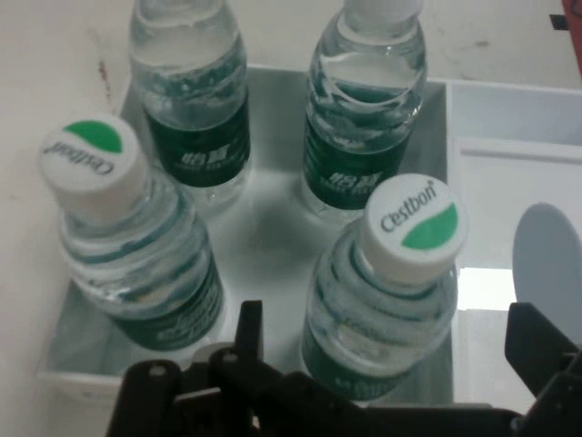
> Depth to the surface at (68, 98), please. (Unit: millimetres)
About 429 millimetres.
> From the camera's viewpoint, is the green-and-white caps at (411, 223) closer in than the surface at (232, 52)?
yes
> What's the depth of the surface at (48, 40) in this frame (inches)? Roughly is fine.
I'd say 18 inches.
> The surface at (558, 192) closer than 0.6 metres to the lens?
yes
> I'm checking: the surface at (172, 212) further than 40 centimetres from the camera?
no
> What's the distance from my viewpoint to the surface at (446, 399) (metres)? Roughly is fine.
About 0.26 metres from the camera.
